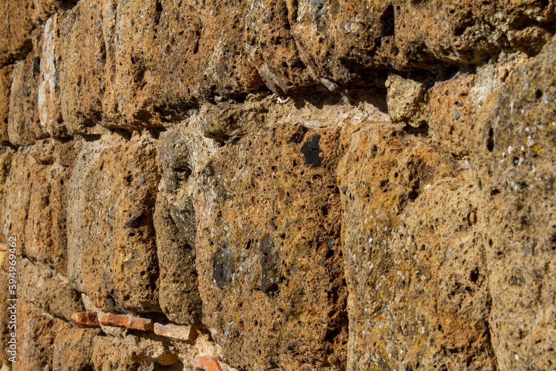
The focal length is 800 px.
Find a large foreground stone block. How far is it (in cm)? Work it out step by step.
Location: (121, 227)
Edge pixels: (119, 302), (124, 144)
Size in pixels = √((124 − 119)² + (302 − 144)²) = 158 px
Real size ≈ 24.3 cm
Depth = focal length × real size ÷ size in pixels = 800 × 24.3 ÷ 158 = 123.0 cm
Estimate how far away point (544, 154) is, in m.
0.74
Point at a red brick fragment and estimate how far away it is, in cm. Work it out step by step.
Location: (127, 322)
Edge pixels: (100, 318), (152, 325)
Size in pixels = √((152 − 100)² + (325 − 318)²) = 52 px
Real size ≈ 8.2 cm
Depth = focal length × real size ÷ size in pixels = 800 × 8.2 ÷ 52 = 126.2 cm
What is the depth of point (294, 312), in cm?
94.2
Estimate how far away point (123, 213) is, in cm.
121.9
